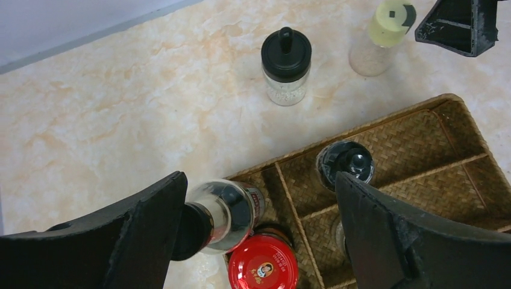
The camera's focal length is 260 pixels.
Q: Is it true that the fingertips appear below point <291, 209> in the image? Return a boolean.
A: false
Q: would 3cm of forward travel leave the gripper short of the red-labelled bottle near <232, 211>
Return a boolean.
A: false
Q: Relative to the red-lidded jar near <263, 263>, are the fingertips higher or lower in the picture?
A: higher
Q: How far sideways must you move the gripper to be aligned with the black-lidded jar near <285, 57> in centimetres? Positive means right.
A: 3
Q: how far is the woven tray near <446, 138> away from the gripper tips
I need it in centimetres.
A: 36
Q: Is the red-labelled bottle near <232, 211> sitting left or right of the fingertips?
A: left
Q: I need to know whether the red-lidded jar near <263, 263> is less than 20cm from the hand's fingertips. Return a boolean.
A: true
